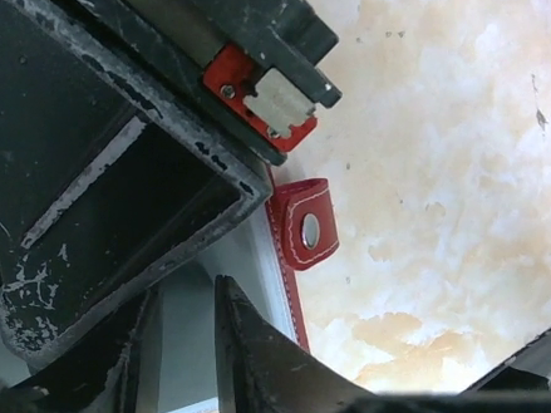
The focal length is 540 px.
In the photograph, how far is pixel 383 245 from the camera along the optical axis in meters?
0.204

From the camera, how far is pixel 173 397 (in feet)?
0.530

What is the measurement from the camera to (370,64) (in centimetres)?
19.6

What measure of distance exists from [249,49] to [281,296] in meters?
0.110

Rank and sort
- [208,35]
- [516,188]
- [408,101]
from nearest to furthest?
1. [208,35]
2. [408,101]
3. [516,188]

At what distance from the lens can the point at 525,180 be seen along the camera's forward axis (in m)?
0.235

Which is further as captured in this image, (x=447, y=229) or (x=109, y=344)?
(x=447, y=229)

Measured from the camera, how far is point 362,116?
195 millimetres

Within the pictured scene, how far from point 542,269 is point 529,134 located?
2.23 inches

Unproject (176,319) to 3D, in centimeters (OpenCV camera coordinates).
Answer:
(-2.9, 3.3, 15.6)

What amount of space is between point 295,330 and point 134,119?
112 millimetres

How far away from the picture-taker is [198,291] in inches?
6.20

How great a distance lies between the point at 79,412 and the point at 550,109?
0.231 m

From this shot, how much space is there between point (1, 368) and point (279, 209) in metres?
0.091

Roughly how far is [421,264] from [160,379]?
10.8 cm

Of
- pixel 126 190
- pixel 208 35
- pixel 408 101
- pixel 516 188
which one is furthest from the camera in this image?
pixel 516 188

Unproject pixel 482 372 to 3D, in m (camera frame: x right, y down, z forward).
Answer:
(0.082, 0.067, 0.233)

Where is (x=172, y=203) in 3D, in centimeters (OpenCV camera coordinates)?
(-2.0, 0.0, 10.3)

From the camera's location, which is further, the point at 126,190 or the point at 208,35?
the point at 126,190

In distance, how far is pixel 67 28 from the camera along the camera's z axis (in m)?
0.075

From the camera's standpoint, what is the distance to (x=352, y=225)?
197 millimetres

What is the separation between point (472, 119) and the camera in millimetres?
220

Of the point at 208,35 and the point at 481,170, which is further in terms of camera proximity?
the point at 481,170
